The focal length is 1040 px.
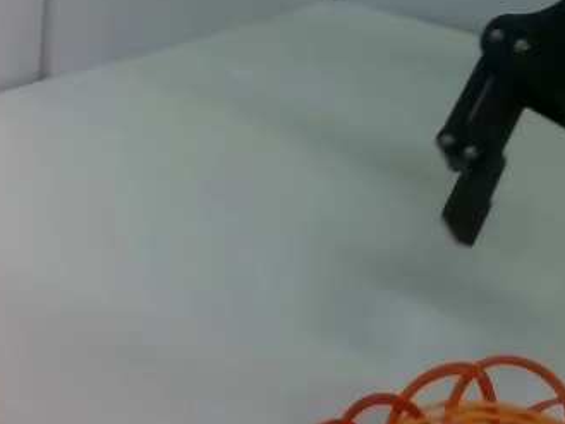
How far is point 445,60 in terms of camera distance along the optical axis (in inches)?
32.58

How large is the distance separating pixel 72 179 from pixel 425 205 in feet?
0.619

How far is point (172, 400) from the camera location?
38.7cm

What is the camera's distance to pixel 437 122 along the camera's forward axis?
69.2 cm

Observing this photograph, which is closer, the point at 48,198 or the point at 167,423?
the point at 167,423

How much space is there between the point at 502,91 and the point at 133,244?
19.6cm

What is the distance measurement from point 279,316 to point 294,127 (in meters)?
0.222

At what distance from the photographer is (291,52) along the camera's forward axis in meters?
0.786

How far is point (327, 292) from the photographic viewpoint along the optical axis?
0.471m

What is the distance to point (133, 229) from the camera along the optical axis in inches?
19.62

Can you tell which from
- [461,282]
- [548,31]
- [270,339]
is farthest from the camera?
[461,282]

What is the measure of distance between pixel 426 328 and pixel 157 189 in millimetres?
165

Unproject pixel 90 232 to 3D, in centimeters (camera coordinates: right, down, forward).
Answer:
(-8.9, 0.9, 49.1)

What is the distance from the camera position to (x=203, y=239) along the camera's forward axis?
0.500m

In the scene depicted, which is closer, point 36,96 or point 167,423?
point 167,423

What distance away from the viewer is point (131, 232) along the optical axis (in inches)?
19.55

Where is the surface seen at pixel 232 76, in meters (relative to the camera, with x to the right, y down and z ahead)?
(-0.034, -0.094, 0.717)

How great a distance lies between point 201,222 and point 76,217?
60 millimetres

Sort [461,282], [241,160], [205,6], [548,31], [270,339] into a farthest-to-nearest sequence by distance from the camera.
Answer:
[205,6] → [241,160] → [461,282] → [270,339] → [548,31]

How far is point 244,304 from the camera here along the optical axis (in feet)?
1.484

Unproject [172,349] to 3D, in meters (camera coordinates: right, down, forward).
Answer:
(-0.043, 0.054, 0.416)

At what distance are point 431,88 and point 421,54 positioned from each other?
8.2 cm
